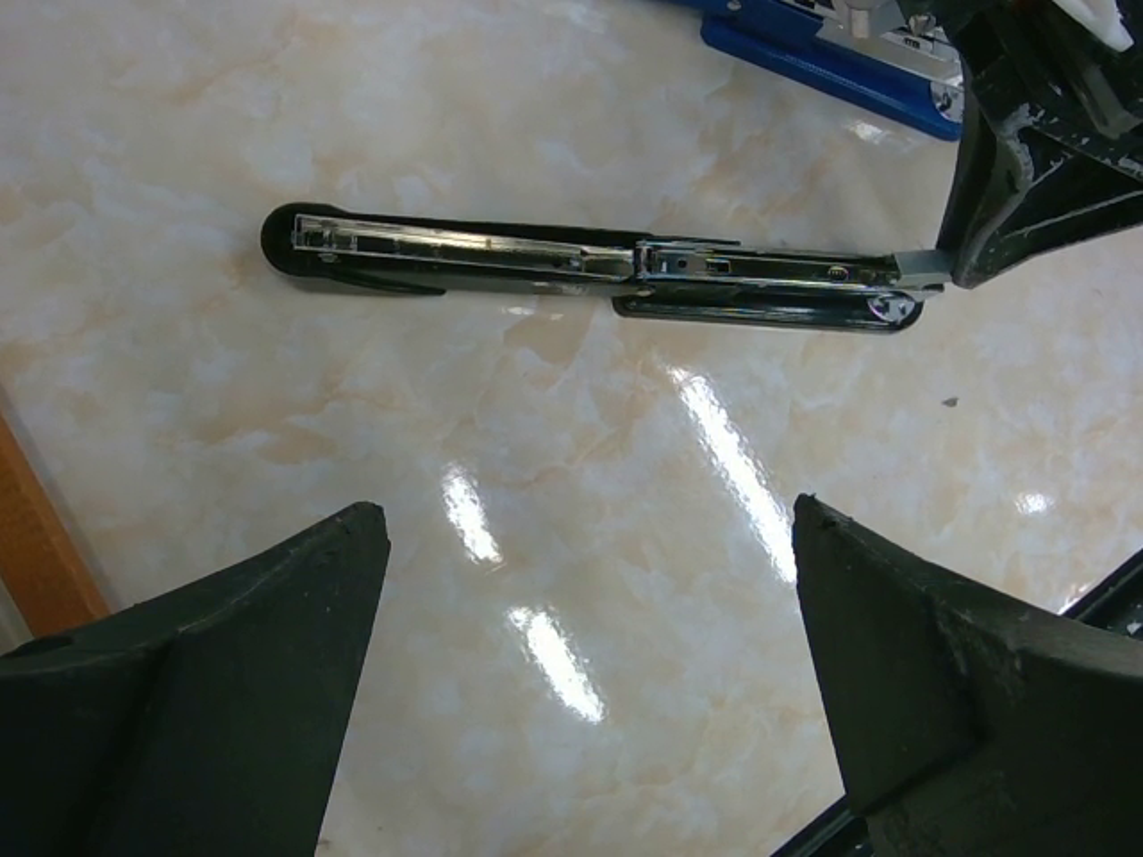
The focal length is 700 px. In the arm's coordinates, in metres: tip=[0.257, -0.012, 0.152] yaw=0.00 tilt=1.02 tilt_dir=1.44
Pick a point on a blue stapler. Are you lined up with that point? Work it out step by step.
Blue stapler: pixel (886, 63)
Where the gripper would land, going straight down: (517, 523)
Offset right in the image ≈ 0.171 m
Offset up in the image ≈ 0.217 m
Image right, in the arm's axes = (cos(yaw), sin(yaw)) = (cos(0.00), sin(0.00)) = (1.000, 0.000)
Image up, in the arm's axes = (-sin(yaw), cos(yaw)) = (0.000, 1.000)
Move = offset right × image right + offset up × image up = 0.171 × (1.000, 0.000) + 0.217 × (0.000, 1.000) = (0.171, 0.217) m
Target = tip + move = (0.257, -0.012) + (0.171, 0.217) = (0.428, 0.205) m
Distance to move = √(0.171² + 0.217²) = 0.276 m
Lined up (within 0.02 m)? 0.276 ≥ 0.02, so no
